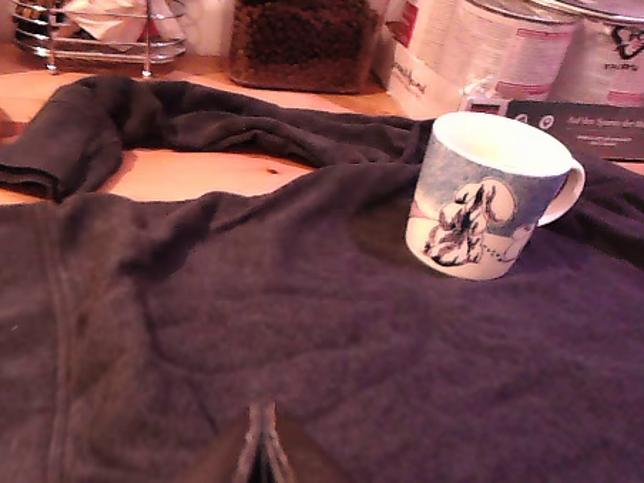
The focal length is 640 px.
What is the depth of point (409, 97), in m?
0.621
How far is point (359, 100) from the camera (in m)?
0.645
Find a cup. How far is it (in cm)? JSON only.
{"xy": [497, 178], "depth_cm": 36.6}
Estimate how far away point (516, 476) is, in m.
0.289
